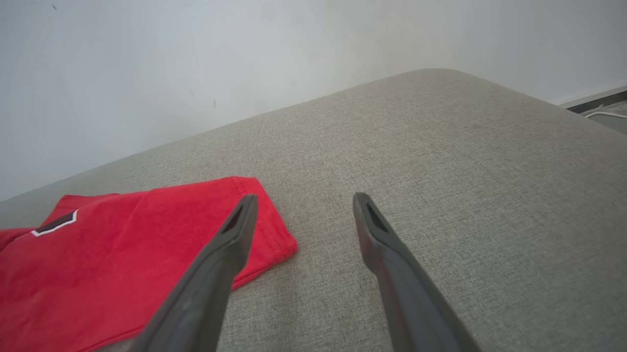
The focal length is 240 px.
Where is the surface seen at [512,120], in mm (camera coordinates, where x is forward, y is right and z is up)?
(231, 196, 54)

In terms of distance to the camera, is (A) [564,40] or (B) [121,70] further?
(A) [564,40]

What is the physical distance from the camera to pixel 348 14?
0.46m

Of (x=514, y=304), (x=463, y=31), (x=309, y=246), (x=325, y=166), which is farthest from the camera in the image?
(x=463, y=31)

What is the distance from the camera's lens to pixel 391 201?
17.8 centimetres

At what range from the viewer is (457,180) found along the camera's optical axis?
18.2cm

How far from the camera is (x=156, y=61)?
0.44m

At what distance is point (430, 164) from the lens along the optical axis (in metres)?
0.20

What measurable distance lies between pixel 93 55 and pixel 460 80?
24.38 inches

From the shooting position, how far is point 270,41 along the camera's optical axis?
0.46 m

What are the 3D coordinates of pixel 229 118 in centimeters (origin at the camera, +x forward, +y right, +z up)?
(52.8, -18.2, 12.4)

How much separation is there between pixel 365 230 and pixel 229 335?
0.350 ft

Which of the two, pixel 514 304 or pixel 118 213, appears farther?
pixel 118 213

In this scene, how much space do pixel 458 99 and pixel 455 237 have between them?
204 millimetres

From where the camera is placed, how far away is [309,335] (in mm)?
127

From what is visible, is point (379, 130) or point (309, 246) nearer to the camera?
point (309, 246)

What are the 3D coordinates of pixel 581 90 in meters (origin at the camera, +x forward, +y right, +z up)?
(0.624, 0.743, 0.234)

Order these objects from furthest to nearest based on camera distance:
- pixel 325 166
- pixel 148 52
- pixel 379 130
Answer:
pixel 148 52
pixel 379 130
pixel 325 166

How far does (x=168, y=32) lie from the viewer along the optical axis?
423mm

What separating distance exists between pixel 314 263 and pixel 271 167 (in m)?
0.12

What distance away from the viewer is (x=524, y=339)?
104mm

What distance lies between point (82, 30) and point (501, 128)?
64.2 cm

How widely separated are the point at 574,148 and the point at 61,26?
28.19 inches
